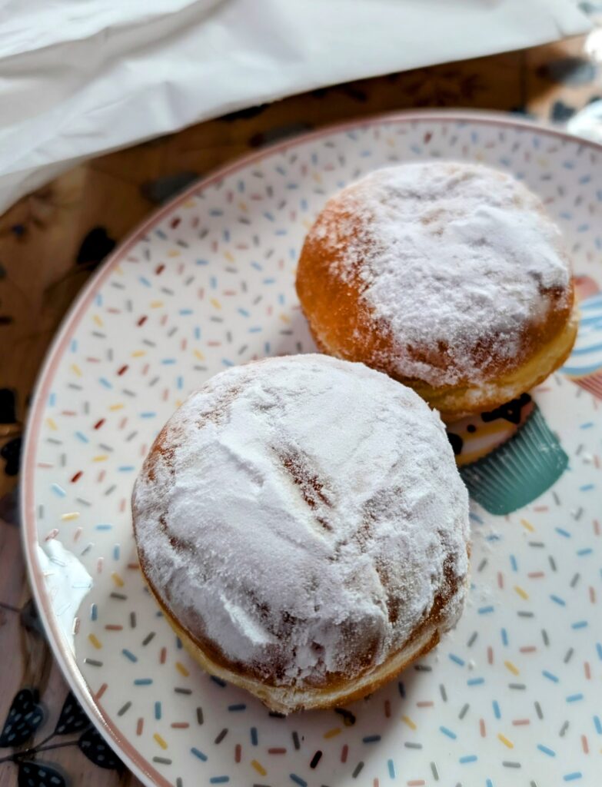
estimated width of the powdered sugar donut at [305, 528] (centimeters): 9
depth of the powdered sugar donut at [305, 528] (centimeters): 28
